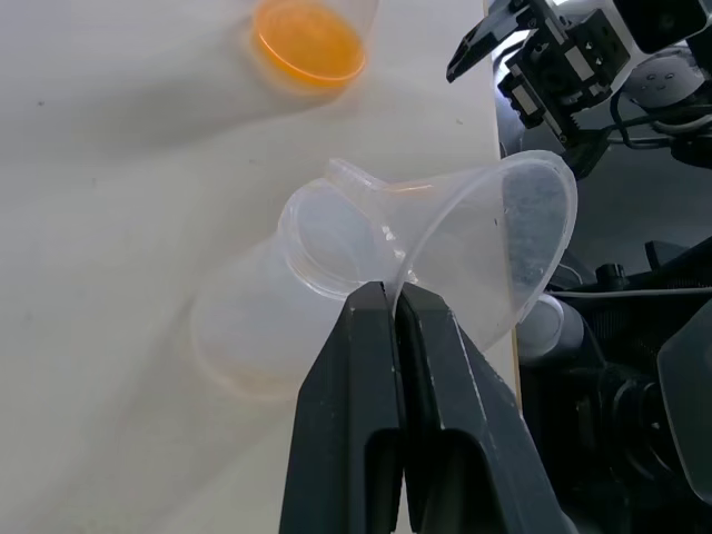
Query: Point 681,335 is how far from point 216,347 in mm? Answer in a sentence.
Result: The 3D distance between point 216,347 and point 681,335 comes to 336 mm.
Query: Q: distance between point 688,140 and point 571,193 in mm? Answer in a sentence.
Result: distance from point 688,140 to point 571,193 is roughly 356 mm
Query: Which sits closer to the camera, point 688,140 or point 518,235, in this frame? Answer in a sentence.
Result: Comparing point 688,140 with point 518,235, the nearer to the camera is point 518,235.
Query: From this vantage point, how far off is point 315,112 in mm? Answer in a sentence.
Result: Point 315,112 appears at a camera distance of 332 mm.
